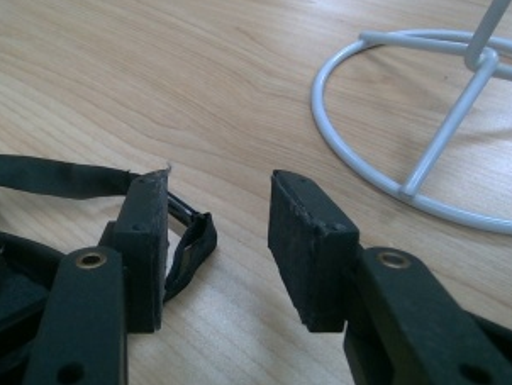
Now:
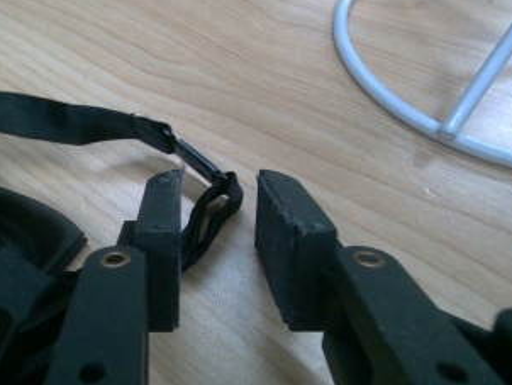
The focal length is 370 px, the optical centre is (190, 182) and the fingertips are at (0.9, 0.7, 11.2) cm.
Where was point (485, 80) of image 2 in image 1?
[438, 145]
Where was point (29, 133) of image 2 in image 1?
[39, 188]
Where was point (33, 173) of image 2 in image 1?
[45, 225]
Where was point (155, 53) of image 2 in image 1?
[155, 119]
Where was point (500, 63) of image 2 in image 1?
[451, 131]
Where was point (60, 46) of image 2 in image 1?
[73, 112]
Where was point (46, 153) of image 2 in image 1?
[57, 208]
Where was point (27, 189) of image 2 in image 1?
[40, 238]
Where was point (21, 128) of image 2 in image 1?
[31, 184]
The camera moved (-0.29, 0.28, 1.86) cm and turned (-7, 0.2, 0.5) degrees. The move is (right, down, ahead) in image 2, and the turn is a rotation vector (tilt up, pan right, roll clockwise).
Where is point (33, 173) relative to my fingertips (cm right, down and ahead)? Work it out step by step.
Same point in image 1: (45, 225)
Lens distortion: small
With the camera's turn undone = (45, 225) rotated by (7, -0.2, -0.5) degrees = (45, 181)
Shift in x = 45 - 33 = 12 px
Pixels from centre = 45 - 190 = -145 px
Depth = (focal length × move right - pixels from centre × move ahead) / shift = (370 × (-0.29) - (-145) × 1.86) / 12 = (-107.3 - (-269.7)) / 12 = 162.4 / 12 = 13.5 cm
Right of the camera = (x - centre x) × depth / focal length = (33 - 190) × 13.5 / 370 = -5.7 cm
Down from the camera = (y - centre y) × depth / focal length = (173 - 182) × 13.5 / 370 = -0.3 cm
From the fingertips = (right, down, depth) - fingertips = (-5.7, -0.3, 13.5) - (0.9, 0.7, 11.2) = (-6.6, -1.0, 2.3) cm
Between the fingers? no
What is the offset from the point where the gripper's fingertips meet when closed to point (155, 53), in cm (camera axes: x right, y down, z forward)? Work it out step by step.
Same point in image 1: (155, 119)
Lens distortion: small
With the camera's turn undone = (155, 119) rotated by (7, -0.2, -0.5) degrees = (152, 72)
Shift in y = 72 - 53 = 19 px
Pixels from centre = 72 - 182 = -110 px
Depth = (focal length × move down - pixels from centre × move ahead) / shift = (370 × 0.28 - (-110) × 1.86) / 19 = (103.6 - (-204.6)) / 19 = 308.2 / 19 = 16.2 cm
Right of the camera = (x - centre x) × depth / focal length = (155 - 190) × 16.2 / 370 = -1.5 cm
Down from the camera = (y - centre y) × depth / focal length = (53 - 182) × 16.2 / 370 = -5.6 cm
From the fingertips = (right, down, depth) - fingertips = (-1.5, -5.6, 16.2) - (0.9, 0.7, 11.2) = (-2.4, -6.3, 5.0) cm
Between the fingers? no
